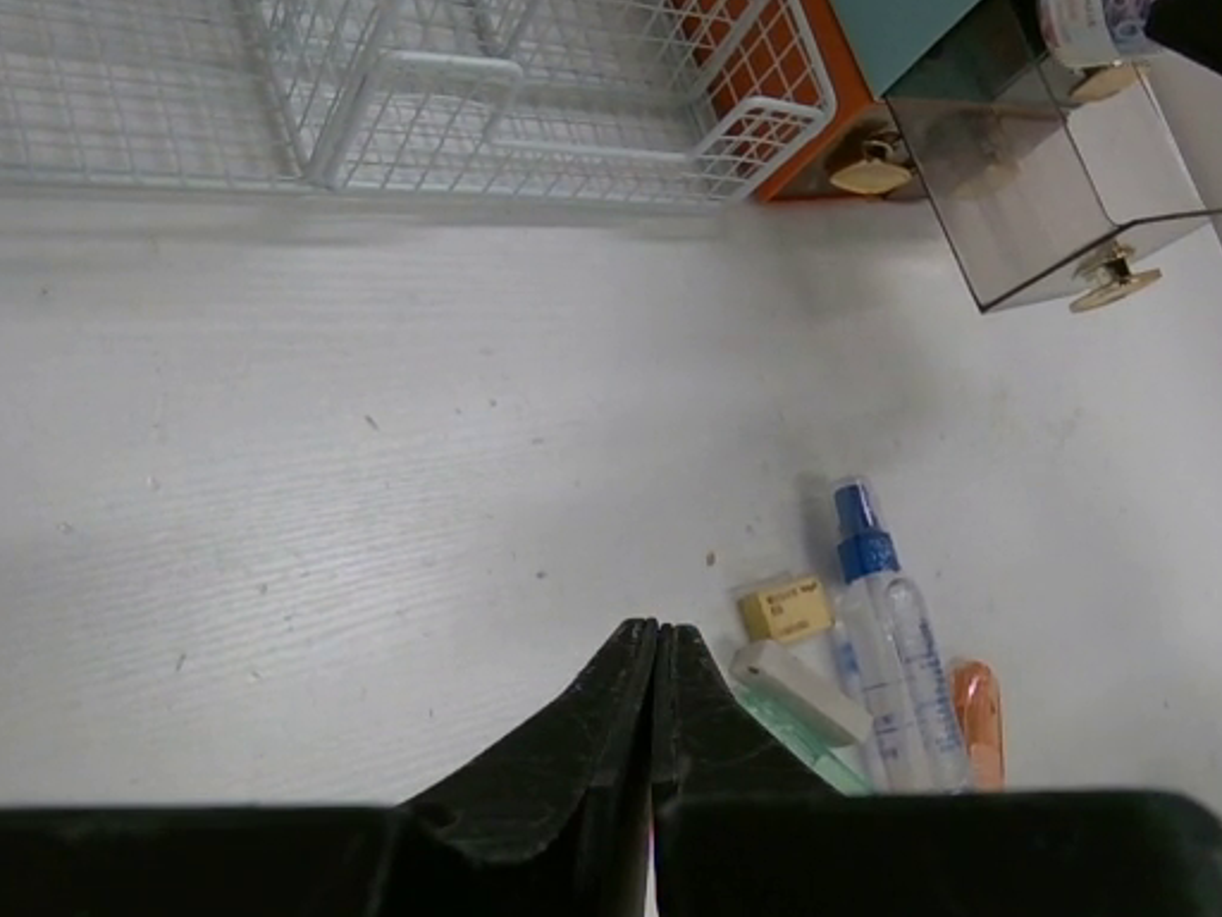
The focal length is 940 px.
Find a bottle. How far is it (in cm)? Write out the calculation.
Location: (917, 751)
Endpoints: (850, 650), (929, 630)
Size in pixels = √((929 − 850)² + (650 − 630)²) = 81 px
Real size ≈ 3.1 cm
Distance = focal length × real size ÷ size in pixels = 940 × 3.1 ÷ 81 = 36.0 cm
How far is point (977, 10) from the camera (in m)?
0.33
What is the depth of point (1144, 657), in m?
0.49
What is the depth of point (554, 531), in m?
0.32
